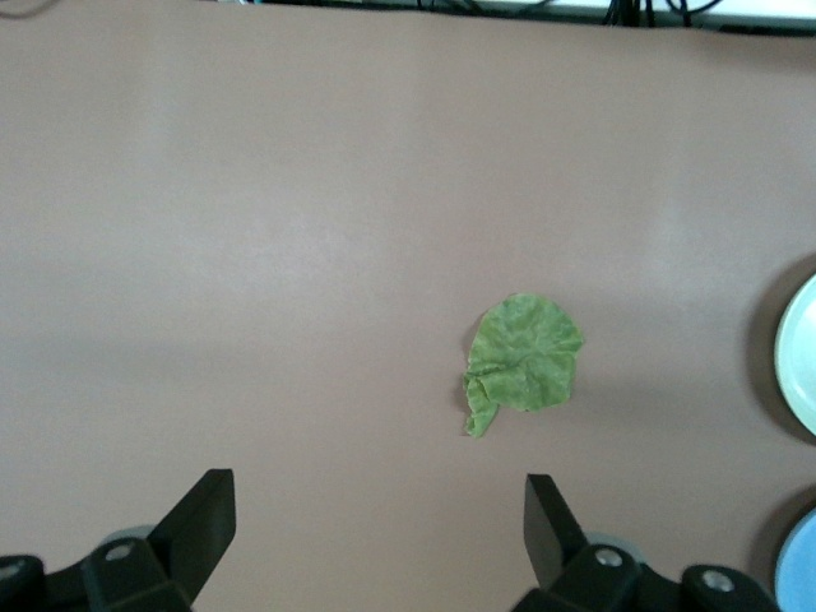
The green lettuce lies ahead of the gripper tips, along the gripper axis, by 32.0 cm.
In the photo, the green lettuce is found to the right of the gripper.
